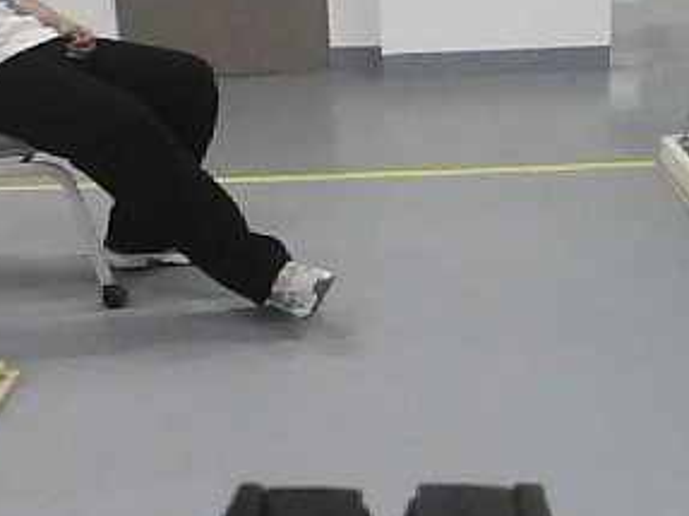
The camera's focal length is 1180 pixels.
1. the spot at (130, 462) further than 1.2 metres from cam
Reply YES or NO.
YES
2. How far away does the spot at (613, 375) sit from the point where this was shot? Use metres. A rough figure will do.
Approx. 2.2 metres
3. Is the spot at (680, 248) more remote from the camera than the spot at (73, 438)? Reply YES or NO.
YES
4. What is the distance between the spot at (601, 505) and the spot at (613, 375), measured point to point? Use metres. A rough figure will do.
Approx. 0.5 metres
